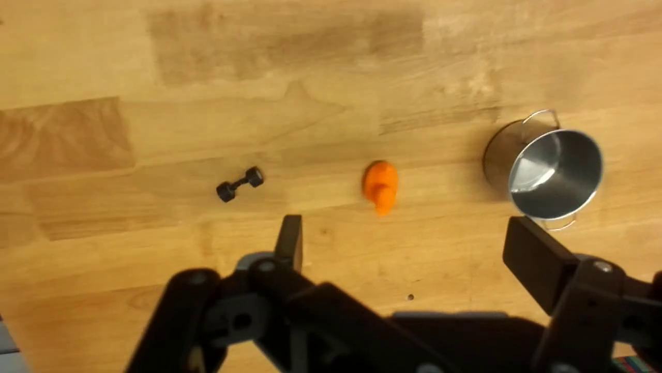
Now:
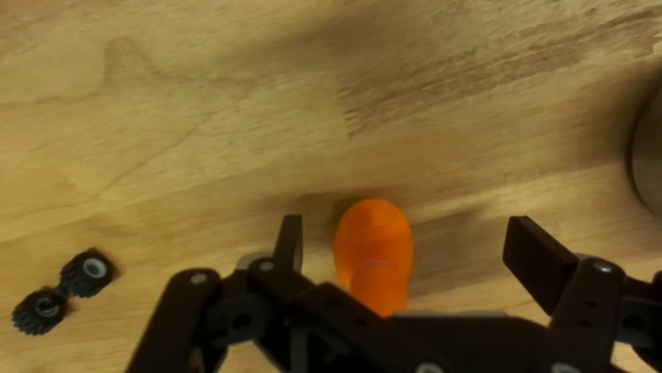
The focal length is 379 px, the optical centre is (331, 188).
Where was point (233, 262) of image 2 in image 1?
[317, 182]
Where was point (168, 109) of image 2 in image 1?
[307, 111]
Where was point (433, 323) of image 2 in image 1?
on the gripper
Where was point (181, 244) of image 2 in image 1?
[296, 170]
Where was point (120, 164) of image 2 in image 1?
[280, 131]
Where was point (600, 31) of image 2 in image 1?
[478, 111]
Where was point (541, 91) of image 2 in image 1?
[455, 130]
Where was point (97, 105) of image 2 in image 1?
[278, 105]
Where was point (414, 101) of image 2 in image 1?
[406, 125]
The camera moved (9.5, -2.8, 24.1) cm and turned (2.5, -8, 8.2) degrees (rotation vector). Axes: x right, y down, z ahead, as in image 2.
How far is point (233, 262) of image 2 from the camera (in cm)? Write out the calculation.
Match in image 1: (317, 182)
Lens distortion: small
Without the rotation = (317, 182) rotated by (-2.5, 8, -8.2) degrees = (370, 197)
Shift in x = 370 - 233 = 137 px
Pixels from centre = 370 - 331 = 39 px
Depth = (focal length * move right - pixels from centre * move ahead) / shift = (379 * 9.5 - 39 * 24.1) / 137 = (3600.5 - 939.9) / 137 = 2660.6 / 137 = 19.4 cm
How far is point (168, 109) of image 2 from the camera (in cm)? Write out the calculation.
Match in image 1: (307, 111)
Lens distortion: small
Without the rotation = (307, 111) rotated by (-2.5, 8, -8.2) degrees = (350, 129)
Shift in x = 350 - 168 = 182 px
Pixels from centre = 350 - 331 = 19 px
Depth = (focal length * move right - pixels from centre * move ahead) / shift = (379 * 9.5 - 19 * 24.1) / 182 = (3600.5 - 457.9) / 182 = 3142.6 / 182 = 17.3 cm
